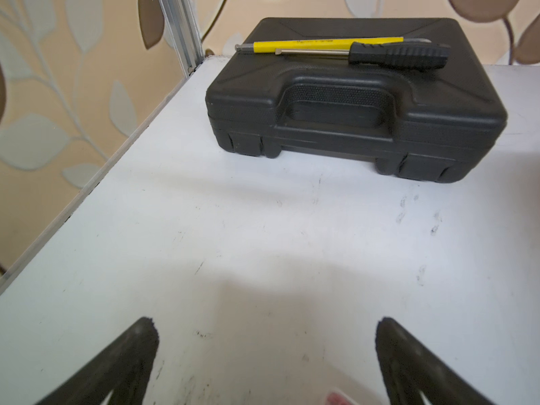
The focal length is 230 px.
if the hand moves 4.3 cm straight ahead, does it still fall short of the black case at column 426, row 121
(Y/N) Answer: Y
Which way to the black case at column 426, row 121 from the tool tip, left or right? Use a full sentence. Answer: To bring the tool in line with the black case at column 426, row 121, nudge it right.
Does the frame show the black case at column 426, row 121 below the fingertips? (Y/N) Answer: N.
